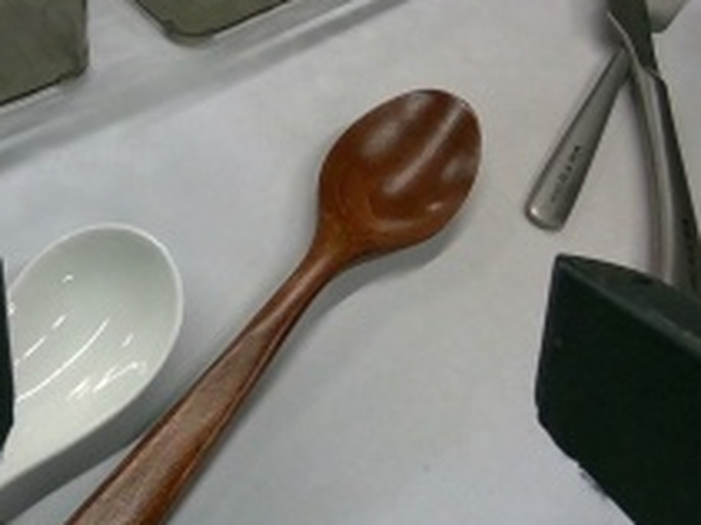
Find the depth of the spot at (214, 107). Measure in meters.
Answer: 0.233 meters
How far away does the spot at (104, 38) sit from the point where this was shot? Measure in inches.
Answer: 9.5 inches
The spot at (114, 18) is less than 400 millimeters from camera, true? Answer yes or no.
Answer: yes
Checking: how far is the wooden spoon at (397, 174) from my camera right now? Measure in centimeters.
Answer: 21.3 centimeters
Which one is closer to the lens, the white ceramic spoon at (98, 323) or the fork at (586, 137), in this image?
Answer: the white ceramic spoon
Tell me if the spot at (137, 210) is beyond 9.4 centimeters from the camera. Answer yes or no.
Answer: yes
